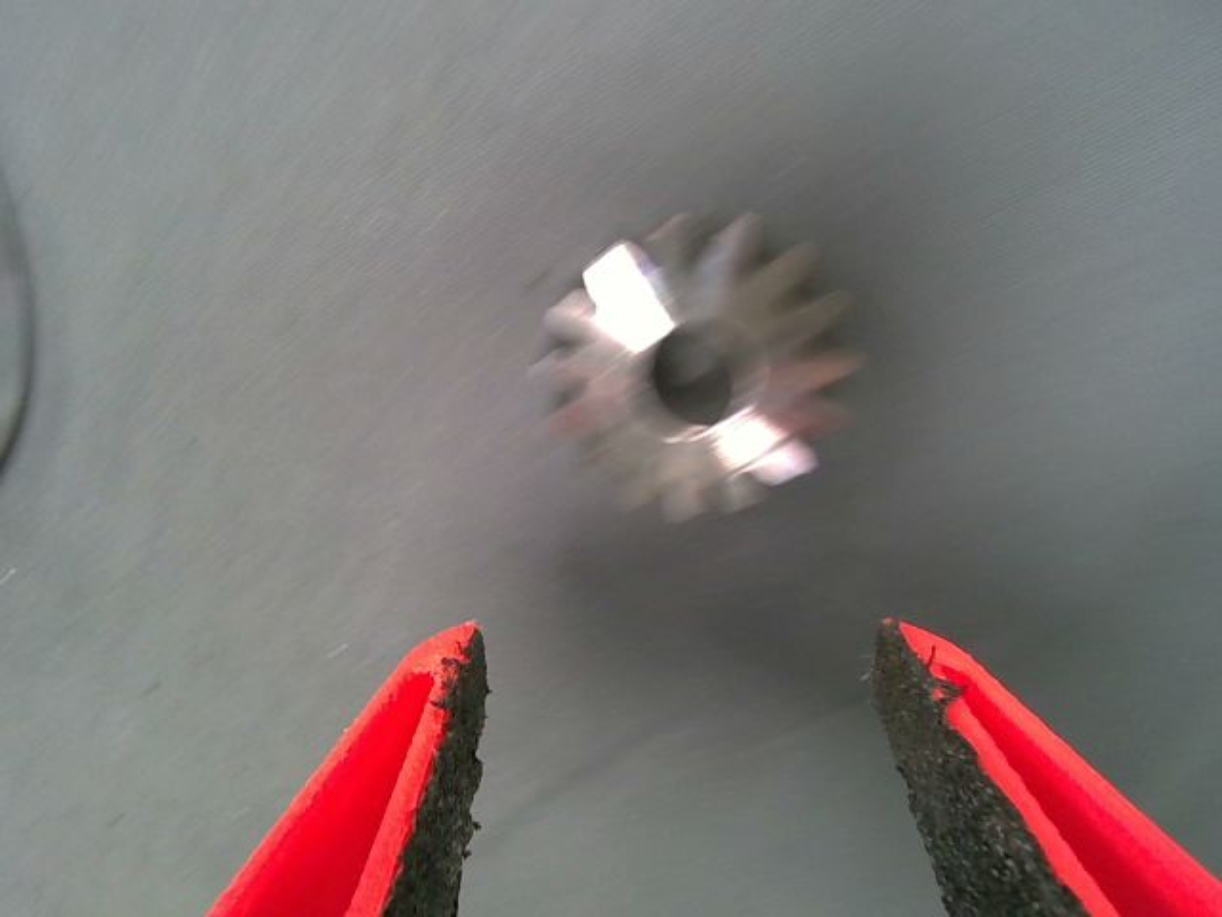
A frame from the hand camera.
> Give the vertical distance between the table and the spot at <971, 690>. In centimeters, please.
6.0 centimetres
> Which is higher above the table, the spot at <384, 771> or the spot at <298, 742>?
The spot at <384, 771>
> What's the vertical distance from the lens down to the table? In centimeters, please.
12.1 centimetres
